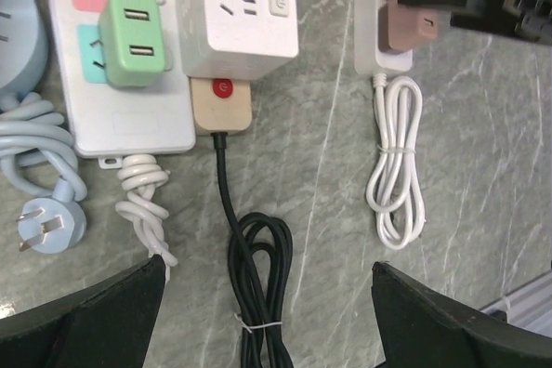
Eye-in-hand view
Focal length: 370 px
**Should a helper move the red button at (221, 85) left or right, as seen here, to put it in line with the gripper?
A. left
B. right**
B. right

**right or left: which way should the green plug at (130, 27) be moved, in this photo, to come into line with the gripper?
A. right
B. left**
A. right

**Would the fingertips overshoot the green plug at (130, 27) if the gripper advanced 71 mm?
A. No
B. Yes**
A. No

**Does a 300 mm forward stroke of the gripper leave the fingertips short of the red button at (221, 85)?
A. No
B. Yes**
A. No

